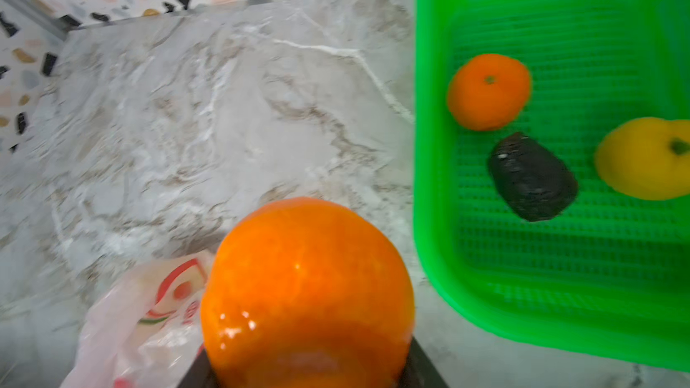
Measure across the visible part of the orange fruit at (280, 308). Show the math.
True size ~ 5.2 cm
Edge pixels: (201, 308), (414, 308)
Size in the image = 414 - 201 = 213 px
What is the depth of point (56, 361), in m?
0.390
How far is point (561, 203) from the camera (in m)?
0.232
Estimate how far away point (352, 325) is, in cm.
6.2
